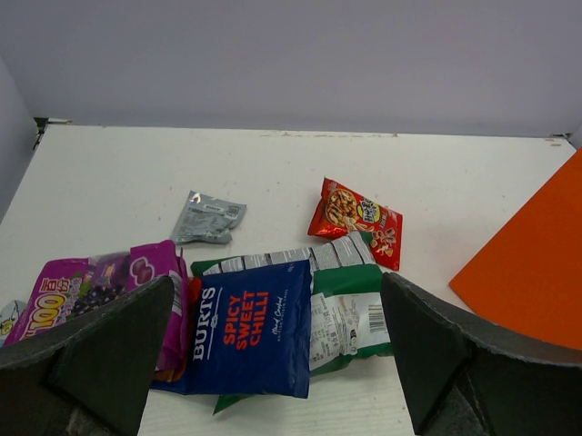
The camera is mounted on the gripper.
**Which lies at the greater depth: the silver packet at pixel (210,218) or the dark blue packet at pixel (245,331)?**
the silver packet

**How distant is the green-and-white packet at pixel (350,309) from the magenta packet at pixel (92,292)?**
0.275 m

**Quick one: depth of the green-and-white packet at pixel (350,309)?**
0.391 m

**Is the separation between the surface at (251,14) and the camera under 0.3 m? (Y/N)**
N

**Depth-wise, the magenta packet at pixel (92,292) or the surface at (27,247): which comes first?**
the magenta packet at pixel (92,292)

**Compute the depth of the surface at (65,256) in camera coordinates.**
0.453 m

**How far does the camera sit from the surface at (195,208)?**
0.529 m

